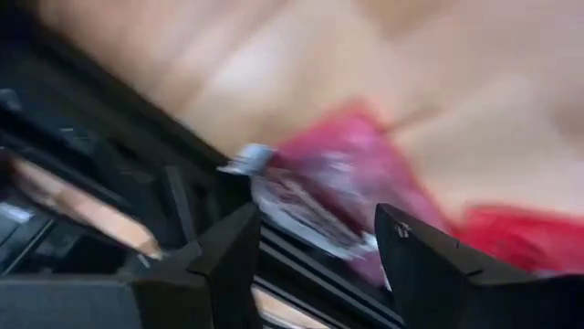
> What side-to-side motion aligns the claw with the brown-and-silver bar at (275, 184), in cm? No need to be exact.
left: 2 cm
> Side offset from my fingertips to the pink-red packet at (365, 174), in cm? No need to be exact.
right: 2 cm
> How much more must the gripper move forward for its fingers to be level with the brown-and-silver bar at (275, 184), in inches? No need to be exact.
approximately 1 in
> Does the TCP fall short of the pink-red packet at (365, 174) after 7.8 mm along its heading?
yep
